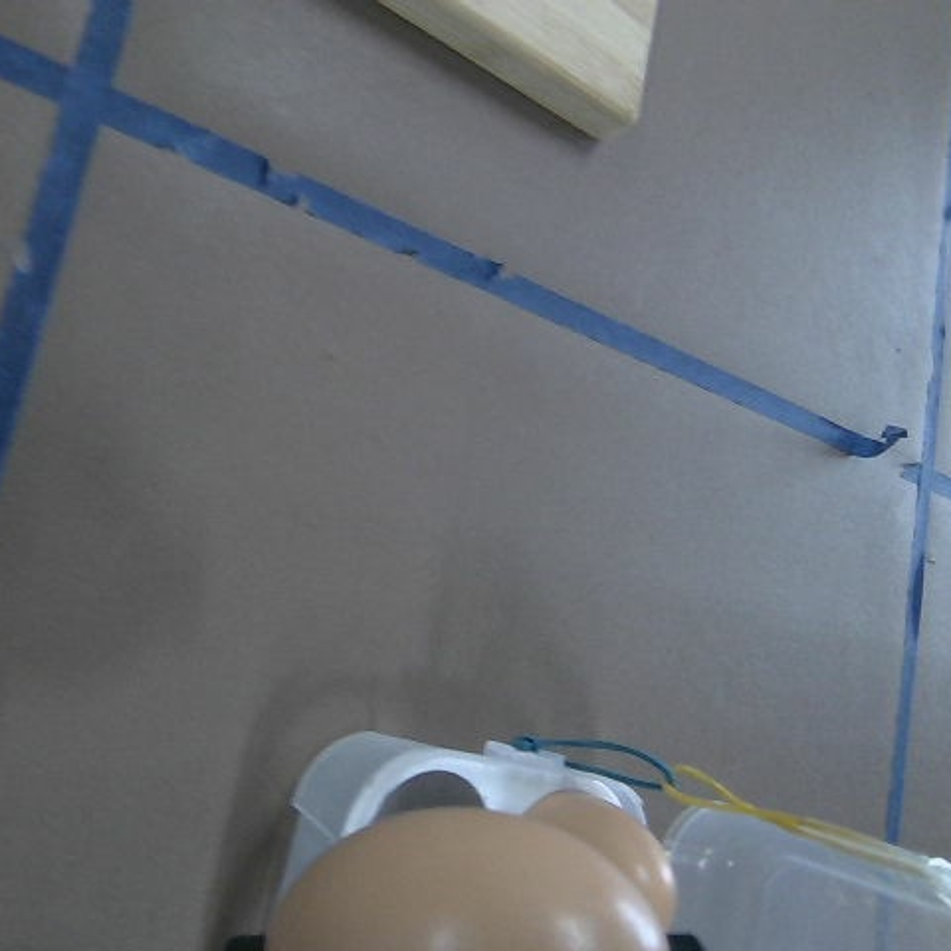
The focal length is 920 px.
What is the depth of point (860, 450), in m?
0.402
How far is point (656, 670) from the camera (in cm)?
32.6
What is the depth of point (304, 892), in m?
0.152
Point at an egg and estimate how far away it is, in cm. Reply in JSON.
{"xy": [428, 880], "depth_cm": 14.4}
